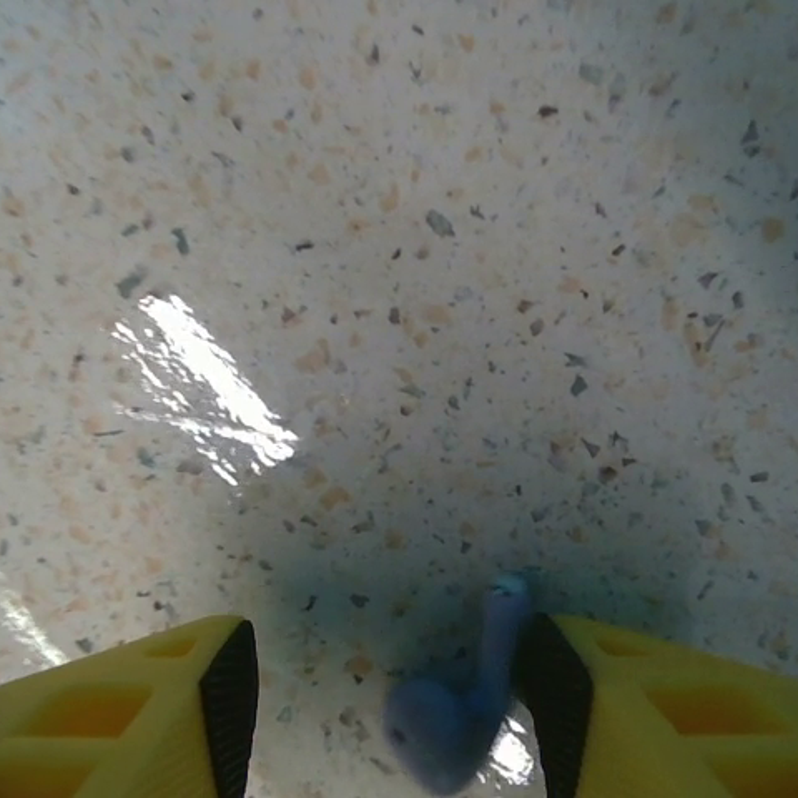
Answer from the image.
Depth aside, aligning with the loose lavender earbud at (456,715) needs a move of 0.01 meters right and 0.01 meters down.
